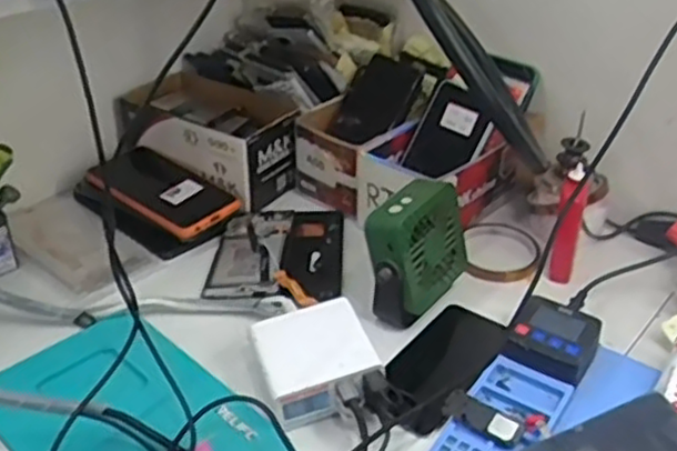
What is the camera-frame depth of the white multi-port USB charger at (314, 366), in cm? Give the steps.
Opposite edges: (264, 381), (372, 345)
True size across the line of sight ~ 9.2 cm
Apparent size = sqrt((372 - 264)**2 + (381 - 345)**2) = 114 px
Focal length ~ 750 px
Depth = focal length * true size / apparent size = 750 * 9.2 / 114 = 60.5 cm
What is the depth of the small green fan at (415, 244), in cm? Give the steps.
Opposite edges: (413, 180), (413, 323)
True size across the line of sight ~ 13.0 cm
Apparent size = 323 - 180 = 143 px
Depth = focal length * true size / apparent size = 750 * 13.0 / 143 = 68.2 cm
